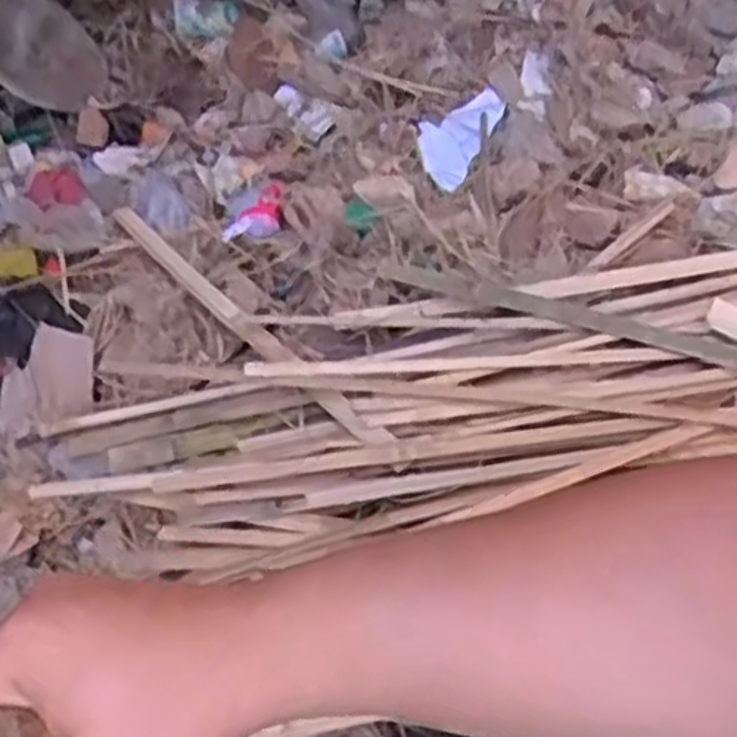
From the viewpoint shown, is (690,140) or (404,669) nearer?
(404,669)

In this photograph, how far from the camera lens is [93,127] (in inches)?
51.45

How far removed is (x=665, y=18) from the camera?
133.9 cm

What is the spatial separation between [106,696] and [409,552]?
0.11m

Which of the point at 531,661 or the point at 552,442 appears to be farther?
the point at 552,442

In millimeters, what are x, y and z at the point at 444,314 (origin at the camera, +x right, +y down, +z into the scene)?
(77, -54, 986)

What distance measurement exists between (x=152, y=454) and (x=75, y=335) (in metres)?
0.19

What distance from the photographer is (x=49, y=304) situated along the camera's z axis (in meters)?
1.11

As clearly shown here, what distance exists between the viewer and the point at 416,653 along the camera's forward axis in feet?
1.06

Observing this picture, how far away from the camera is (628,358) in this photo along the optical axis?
916mm

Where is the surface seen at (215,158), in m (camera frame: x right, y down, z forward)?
(-0.191, -0.263, 1.234)

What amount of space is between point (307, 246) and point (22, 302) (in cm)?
32.9

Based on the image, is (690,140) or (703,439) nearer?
(703,439)

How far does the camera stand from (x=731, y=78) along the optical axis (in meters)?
1.22

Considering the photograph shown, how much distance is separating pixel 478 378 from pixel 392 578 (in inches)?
22.94

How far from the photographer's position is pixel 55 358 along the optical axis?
3.406 feet

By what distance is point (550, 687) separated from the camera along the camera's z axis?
31.6cm

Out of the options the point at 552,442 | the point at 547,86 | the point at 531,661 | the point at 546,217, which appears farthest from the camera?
the point at 547,86

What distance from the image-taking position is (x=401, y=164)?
4.054 feet

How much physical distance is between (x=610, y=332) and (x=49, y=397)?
0.57 metres

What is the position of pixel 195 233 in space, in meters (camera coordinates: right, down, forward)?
(-0.201, -0.156, 1.142)

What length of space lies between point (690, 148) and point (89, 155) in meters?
0.75

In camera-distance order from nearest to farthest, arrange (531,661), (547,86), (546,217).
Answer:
(531,661), (546,217), (547,86)
